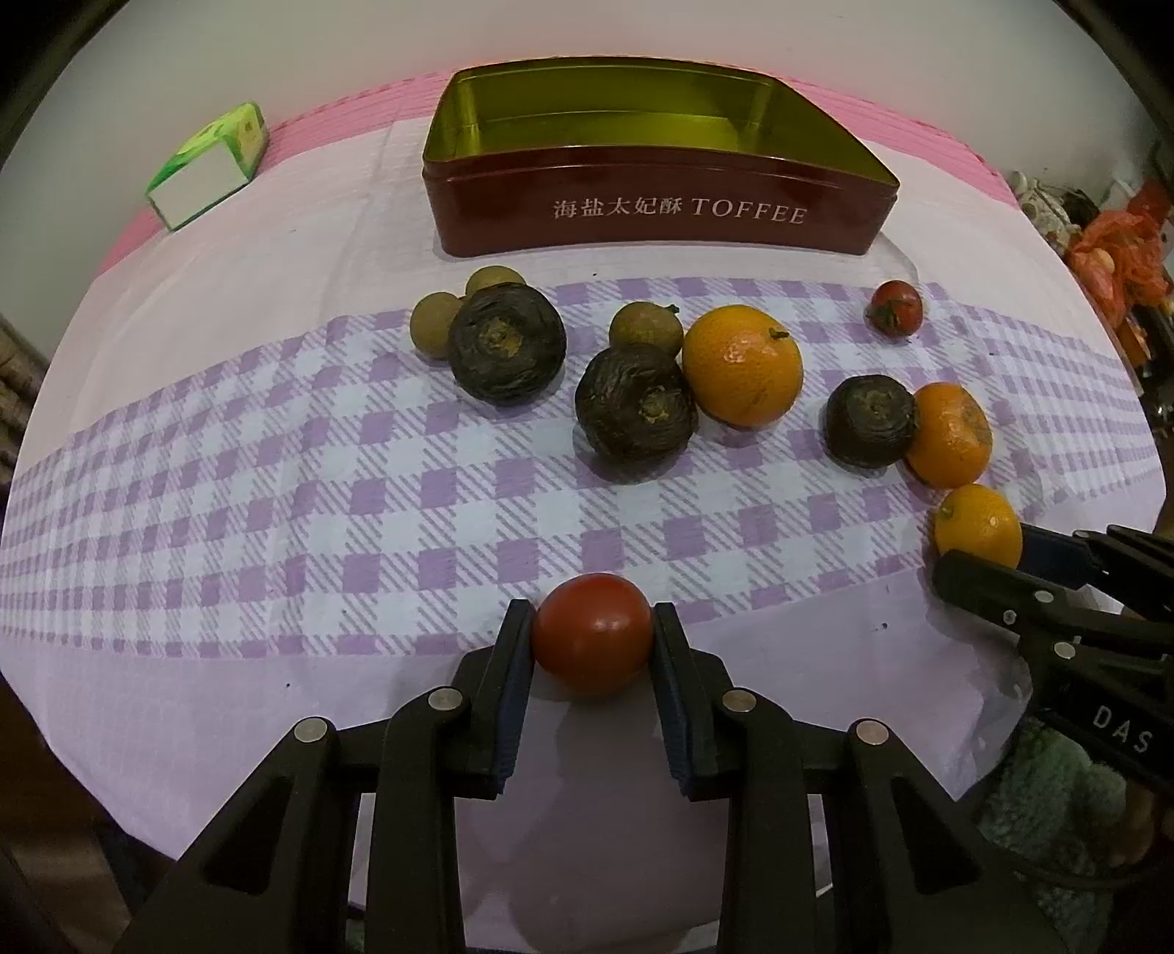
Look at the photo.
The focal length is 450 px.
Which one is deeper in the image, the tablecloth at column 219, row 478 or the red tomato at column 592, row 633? tablecloth
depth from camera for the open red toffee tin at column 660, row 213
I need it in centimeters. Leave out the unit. 17.1
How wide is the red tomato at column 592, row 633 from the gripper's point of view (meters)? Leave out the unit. 0.029
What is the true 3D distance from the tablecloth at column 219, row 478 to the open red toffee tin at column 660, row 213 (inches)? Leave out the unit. 8.7
